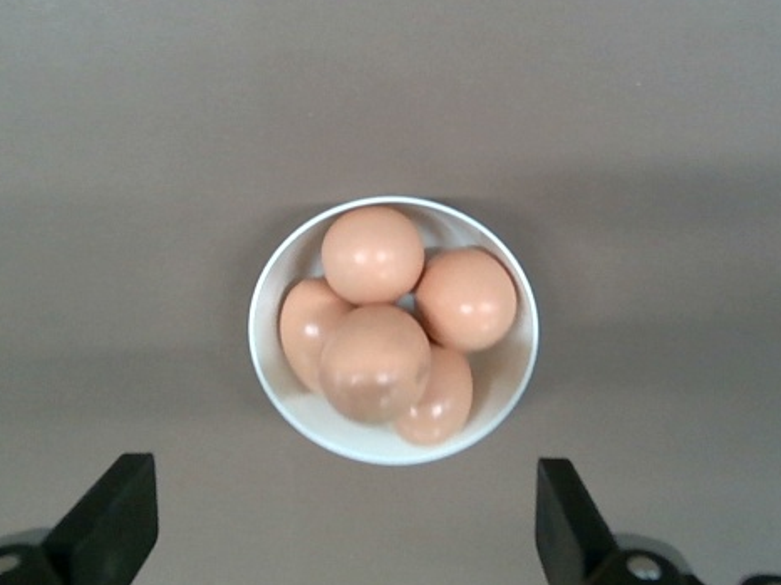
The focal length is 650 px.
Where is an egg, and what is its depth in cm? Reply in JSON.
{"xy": [377, 351], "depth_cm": 23.3}
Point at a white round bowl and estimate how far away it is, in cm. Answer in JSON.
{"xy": [503, 366], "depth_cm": 28.1}
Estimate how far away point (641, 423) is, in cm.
32.3
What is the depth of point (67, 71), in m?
0.281
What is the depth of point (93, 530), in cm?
11.8
